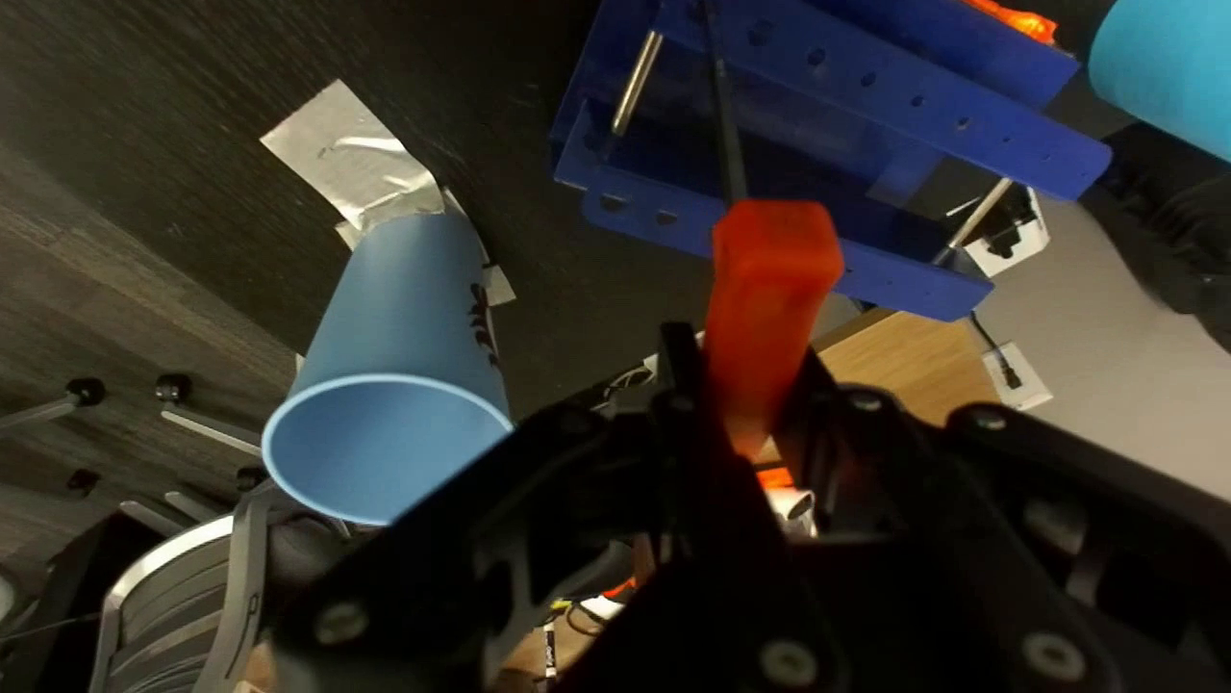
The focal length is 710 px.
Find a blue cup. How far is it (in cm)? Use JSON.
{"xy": [405, 308], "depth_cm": 26.3}
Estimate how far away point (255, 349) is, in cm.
160.2
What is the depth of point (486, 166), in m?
0.322
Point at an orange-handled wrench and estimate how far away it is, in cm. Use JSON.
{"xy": [775, 260], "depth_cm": 12.0}
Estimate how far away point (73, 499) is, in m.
1.896
